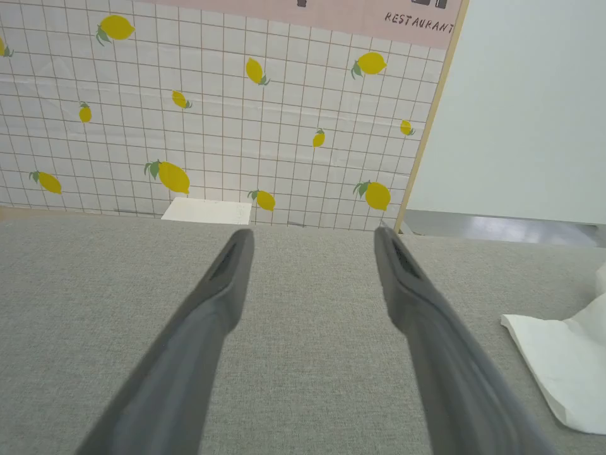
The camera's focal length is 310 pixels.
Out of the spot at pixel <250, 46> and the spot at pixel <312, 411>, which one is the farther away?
spot at pixel <250, 46>
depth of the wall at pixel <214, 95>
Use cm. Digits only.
76.7
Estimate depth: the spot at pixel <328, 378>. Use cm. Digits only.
22.3
